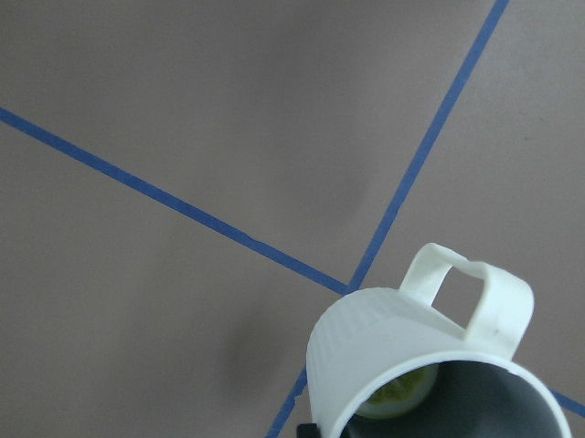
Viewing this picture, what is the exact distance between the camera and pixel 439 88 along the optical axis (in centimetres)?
35.5

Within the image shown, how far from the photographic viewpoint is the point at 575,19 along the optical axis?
1.169ft

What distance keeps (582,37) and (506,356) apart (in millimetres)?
340

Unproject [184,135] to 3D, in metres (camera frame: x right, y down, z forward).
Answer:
(-0.089, -0.071, 0.349)

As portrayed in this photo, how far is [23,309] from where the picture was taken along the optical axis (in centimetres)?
35.2

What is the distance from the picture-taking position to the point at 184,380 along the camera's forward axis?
1.187 feet

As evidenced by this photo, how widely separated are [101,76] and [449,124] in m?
0.29

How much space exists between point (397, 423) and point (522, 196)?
0.798ft

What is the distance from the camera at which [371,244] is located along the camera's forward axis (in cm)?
36.1

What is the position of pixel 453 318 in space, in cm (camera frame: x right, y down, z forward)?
(14.0, 8.5, 36.9)

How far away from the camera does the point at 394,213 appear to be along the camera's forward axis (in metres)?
0.36

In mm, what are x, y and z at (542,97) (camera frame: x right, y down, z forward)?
(212, -106, 359)

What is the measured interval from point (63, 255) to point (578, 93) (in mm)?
454

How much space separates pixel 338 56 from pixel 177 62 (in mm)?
131

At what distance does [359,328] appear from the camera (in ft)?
0.55

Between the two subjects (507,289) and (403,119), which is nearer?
(507,289)

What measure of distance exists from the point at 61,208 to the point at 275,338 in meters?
0.21

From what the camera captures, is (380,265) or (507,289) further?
(380,265)

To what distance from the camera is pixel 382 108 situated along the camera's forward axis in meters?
0.35

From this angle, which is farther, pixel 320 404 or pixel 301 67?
pixel 301 67

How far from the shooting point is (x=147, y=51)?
1.127 ft
